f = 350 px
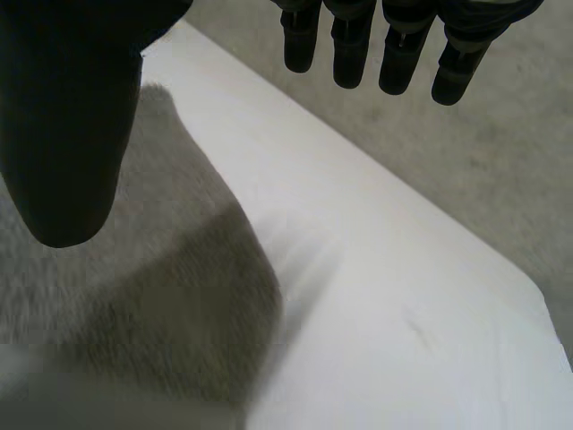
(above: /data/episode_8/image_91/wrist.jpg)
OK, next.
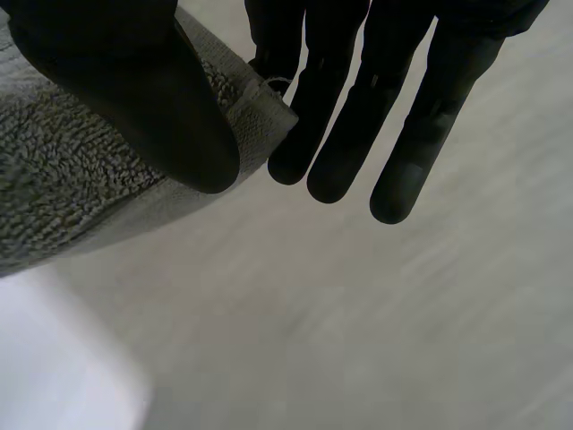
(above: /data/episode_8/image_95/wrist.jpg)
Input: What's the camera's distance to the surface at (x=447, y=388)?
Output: 69.5 cm.
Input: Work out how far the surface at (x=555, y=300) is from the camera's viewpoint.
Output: 70.1 cm.
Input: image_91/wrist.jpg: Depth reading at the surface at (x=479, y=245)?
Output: 65.2 cm.
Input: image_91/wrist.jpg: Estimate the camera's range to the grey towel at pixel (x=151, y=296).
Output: 24.9 cm.
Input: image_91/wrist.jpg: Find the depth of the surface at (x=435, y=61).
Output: 60.7 cm.
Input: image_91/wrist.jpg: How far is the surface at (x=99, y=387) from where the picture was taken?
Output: 19.5 cm.
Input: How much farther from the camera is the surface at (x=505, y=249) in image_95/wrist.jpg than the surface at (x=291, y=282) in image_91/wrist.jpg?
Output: 34.0 cm.
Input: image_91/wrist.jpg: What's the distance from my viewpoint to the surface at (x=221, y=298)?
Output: 27.5 cm.
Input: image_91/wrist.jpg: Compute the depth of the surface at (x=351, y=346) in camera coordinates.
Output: 30.5 cm.
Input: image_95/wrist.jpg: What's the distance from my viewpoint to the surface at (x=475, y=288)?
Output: 66.8 cm.
